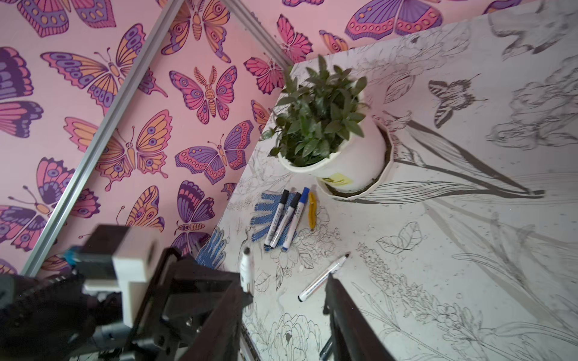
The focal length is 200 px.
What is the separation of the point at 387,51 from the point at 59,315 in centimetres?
64.3

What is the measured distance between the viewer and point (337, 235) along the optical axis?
38.6cm

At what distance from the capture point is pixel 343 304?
2.97 inches

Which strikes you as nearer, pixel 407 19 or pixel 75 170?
pixel 407 19

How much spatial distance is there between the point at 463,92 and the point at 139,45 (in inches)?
29.31

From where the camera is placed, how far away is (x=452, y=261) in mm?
262

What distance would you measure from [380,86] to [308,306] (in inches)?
17.42

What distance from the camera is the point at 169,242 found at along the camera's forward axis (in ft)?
2.355

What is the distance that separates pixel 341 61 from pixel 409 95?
0.253 m

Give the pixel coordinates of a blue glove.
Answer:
(265, 212)

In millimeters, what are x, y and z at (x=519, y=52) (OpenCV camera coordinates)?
(340, -166, 293)

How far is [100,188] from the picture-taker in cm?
57.5

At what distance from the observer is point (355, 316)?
70 mm

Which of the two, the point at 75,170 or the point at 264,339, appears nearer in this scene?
the point at 264,339

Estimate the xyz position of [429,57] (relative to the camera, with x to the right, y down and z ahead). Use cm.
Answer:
(27.8, -21.0, 38.7)

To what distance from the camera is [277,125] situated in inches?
11.99

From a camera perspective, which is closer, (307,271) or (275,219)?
(307,271)

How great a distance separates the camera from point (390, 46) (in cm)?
46.4
